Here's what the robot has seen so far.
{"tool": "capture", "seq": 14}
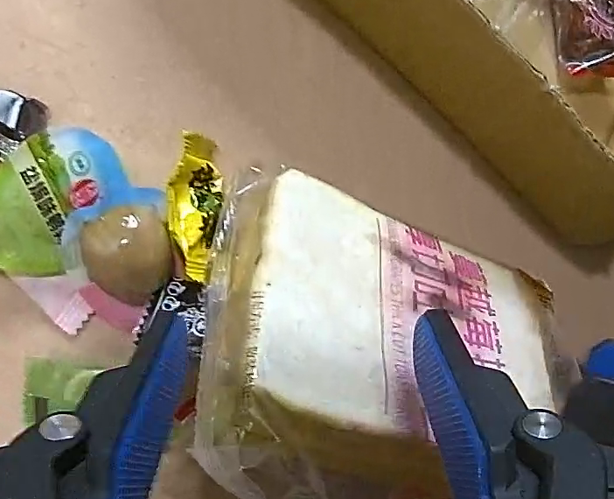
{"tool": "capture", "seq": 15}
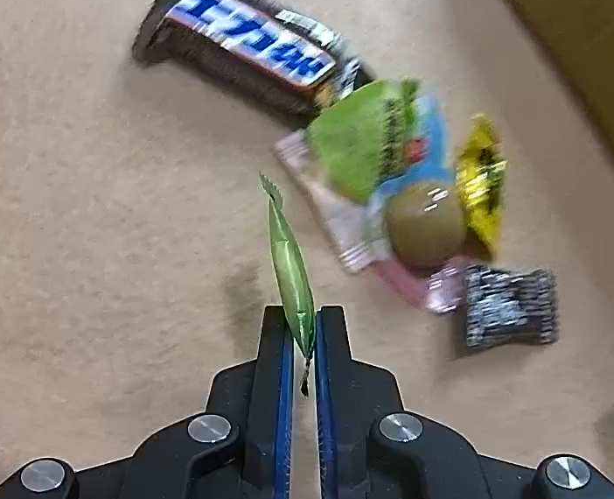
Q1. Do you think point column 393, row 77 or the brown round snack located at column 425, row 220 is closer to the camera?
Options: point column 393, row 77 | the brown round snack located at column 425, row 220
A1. the brown round snack located at column 425, row 220

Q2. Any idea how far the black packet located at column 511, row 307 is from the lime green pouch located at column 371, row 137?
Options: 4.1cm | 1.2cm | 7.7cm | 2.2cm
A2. 7.7cm

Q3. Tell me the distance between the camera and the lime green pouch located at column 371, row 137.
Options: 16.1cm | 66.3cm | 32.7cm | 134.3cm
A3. 16.1cm

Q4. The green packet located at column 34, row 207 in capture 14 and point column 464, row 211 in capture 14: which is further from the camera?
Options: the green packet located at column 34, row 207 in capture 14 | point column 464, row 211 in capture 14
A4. point column 464, row 211 in capture 14

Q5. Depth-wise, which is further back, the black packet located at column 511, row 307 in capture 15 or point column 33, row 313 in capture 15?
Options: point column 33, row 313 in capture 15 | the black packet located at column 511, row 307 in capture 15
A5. the black packet located at column 511, row 307 in capture 15

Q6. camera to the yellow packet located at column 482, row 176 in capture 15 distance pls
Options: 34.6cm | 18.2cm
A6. 18.2cm

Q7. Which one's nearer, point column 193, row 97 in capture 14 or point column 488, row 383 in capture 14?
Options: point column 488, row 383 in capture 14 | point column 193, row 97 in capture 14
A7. point column 488, row 383 in capture 14

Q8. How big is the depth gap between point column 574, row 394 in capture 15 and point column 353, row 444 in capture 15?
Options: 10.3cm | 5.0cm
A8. 10.3cm

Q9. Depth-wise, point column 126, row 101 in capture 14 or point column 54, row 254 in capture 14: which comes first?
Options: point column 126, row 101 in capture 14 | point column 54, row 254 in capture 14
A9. point column 54, row 254 in capture 14

